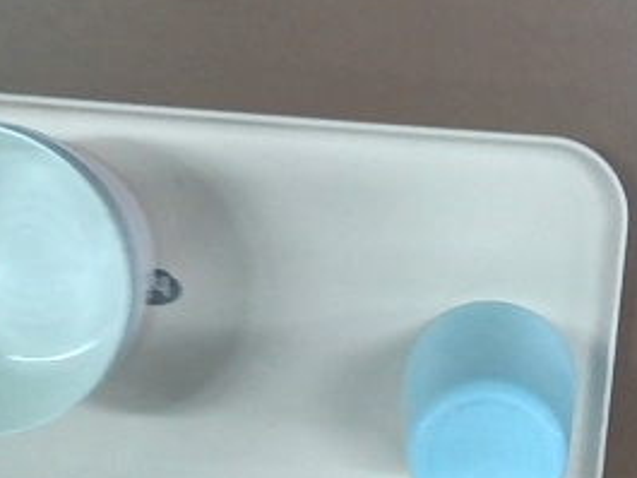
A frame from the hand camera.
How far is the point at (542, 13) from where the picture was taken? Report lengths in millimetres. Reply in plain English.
Around 373 millimetres.

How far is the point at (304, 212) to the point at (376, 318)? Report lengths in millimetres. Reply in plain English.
Approximately 55 millimetres.

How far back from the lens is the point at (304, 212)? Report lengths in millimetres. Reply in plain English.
Looks like 403 millimetres.

